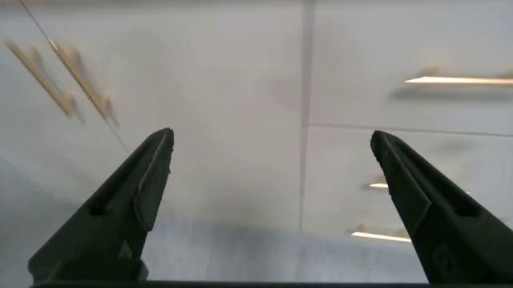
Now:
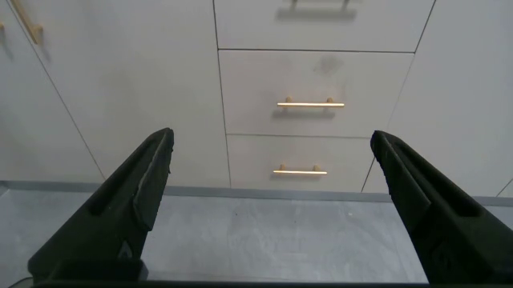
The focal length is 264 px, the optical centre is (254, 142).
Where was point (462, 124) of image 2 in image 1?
out of view
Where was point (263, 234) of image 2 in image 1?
out of view
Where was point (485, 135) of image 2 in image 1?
out of view
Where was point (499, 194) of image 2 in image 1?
out of view
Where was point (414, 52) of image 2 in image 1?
out of view
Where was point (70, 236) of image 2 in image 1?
on the gripper
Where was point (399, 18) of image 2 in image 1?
out of view
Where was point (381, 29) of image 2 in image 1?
out of view
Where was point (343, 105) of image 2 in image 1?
hidden
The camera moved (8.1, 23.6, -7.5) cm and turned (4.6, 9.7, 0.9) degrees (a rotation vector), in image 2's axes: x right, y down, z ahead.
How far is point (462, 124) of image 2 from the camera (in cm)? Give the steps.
Match in image 1: out of view, so can't triangulate
Estimated depth ≈ 69.1 cm
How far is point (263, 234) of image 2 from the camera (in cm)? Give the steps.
Match in image 1: out of view, so can't triangulate
Estimated depth ≈ 77.1 cm
